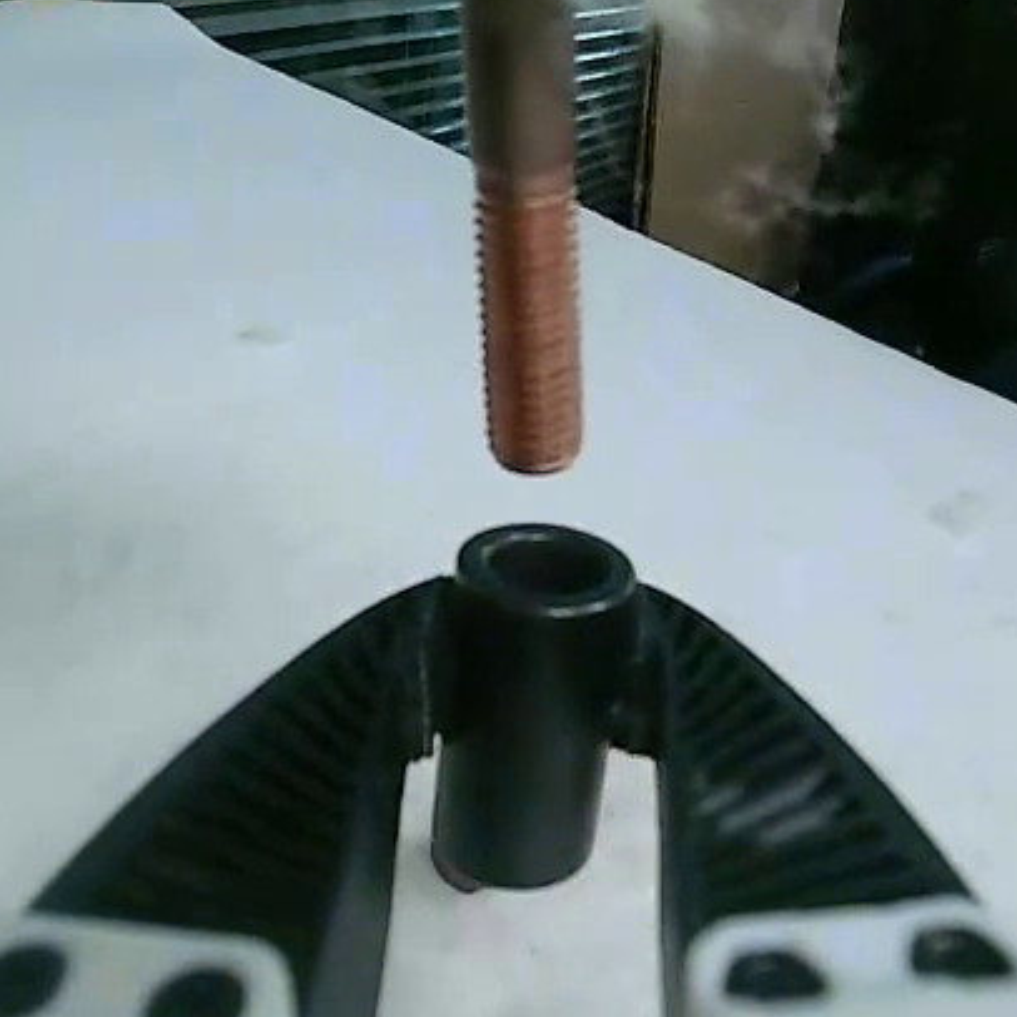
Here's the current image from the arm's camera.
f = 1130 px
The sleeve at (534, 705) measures 2.0 cm across.
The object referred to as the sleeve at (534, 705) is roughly 4.2 cm long.
